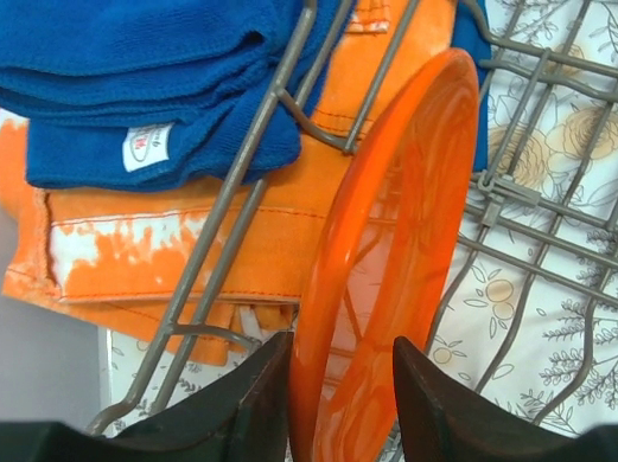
[request] Whether the orange plate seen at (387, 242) is to the gripper's right. Reply YES or NO.
[reply] YES
[request] How much does the wrist need to advance for the fingertips to be even with the orange plate? Roughly is fine.
[reply] 49 mm
